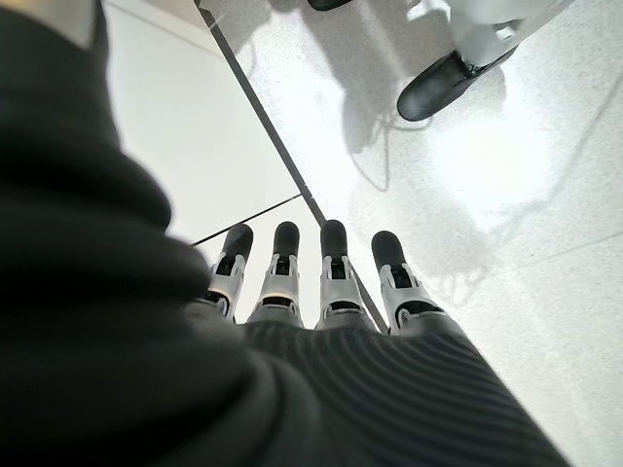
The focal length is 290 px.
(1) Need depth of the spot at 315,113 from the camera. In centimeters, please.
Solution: I'd say 57.4 centimeters.
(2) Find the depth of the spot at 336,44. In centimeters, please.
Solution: 52.3 centimeters from the camera.
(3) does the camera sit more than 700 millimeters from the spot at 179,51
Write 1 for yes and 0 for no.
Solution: 0
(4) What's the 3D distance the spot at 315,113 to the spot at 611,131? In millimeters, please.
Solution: Roughly 451 millimeters.
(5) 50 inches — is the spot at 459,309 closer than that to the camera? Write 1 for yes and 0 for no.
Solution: 1
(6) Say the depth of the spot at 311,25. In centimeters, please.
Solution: Maybe 53.3 centimeters.
